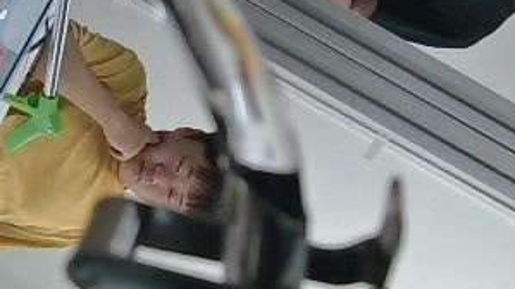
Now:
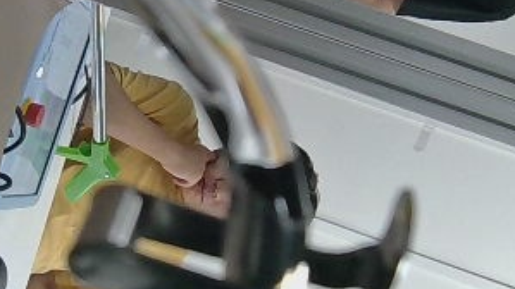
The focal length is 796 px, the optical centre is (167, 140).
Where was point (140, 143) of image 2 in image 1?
[86, 105]
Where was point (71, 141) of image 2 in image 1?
[19, 90]
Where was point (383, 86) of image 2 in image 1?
[348, 90]
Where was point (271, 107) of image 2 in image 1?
moved
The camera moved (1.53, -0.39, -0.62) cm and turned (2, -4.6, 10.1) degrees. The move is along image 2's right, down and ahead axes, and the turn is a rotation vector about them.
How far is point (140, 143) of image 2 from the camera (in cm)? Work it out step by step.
Match in image 1: (86, 105)
Lens distortion: small
Corrected for the turn = (86, 105) rotated by (-2, 4.6, -10.1) degrees = (147, 142)
Disparity in x = 147 - 140 = 7 px, too small to triangulate
Estimated depth: about 156.2 cm
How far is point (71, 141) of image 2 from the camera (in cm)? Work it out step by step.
Match in image 1: (19, 90)
Lens distortion: small
Corrected for the turn = (19, 90) rotated by (-2, 4.6, -10.1) degrees = (80, 139)
Disparity in x = 80 - 71 = 9 px, too small to triangulate
Estimated depth: about 126.7 cm
